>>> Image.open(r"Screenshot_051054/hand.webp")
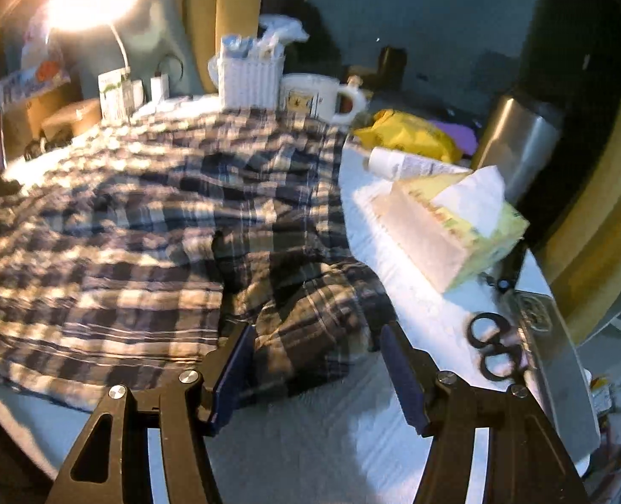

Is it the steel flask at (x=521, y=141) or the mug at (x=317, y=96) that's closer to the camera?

The steel flask

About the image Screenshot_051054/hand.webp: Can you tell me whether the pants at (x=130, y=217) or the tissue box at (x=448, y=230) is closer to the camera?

The tissue box

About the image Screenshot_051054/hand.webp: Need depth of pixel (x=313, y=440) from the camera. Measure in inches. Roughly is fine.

Around 5 inches

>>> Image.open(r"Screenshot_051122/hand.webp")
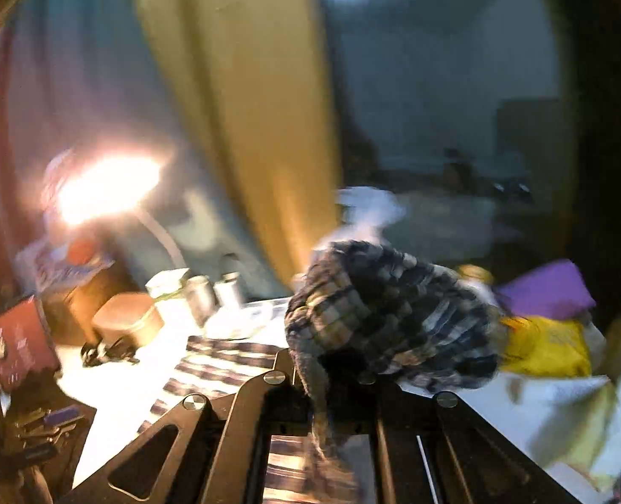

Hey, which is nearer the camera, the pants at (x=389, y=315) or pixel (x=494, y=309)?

The pants at (x=389, y=315)

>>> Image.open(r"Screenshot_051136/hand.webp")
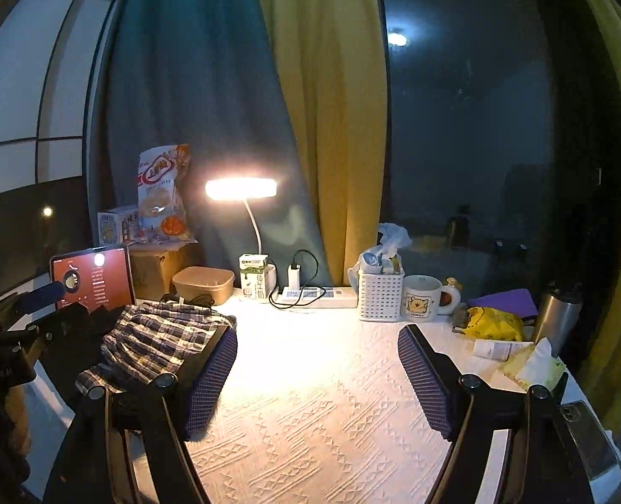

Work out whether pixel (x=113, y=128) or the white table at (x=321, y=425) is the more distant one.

Pixel (x=113, y=128)

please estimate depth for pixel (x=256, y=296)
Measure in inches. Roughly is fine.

Around 25 inches

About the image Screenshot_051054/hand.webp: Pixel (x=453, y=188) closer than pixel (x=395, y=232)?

Yes

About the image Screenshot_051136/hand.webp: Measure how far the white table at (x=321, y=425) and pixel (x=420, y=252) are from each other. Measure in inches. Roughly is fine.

Around 24 inches

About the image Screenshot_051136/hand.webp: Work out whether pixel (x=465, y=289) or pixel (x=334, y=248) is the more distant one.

Pixel (x=465, y=289)

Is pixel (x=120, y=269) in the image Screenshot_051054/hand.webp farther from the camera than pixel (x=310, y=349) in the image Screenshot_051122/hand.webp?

Yes

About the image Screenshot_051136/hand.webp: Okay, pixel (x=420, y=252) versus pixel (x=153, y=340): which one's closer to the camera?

Pixel (x=153, y=340)

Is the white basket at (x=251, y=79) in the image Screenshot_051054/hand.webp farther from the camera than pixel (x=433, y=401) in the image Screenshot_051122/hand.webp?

Yes

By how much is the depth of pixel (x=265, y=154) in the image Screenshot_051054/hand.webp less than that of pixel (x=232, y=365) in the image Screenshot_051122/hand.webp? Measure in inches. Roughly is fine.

3 inches

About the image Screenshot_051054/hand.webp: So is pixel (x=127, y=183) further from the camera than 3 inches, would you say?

Yes

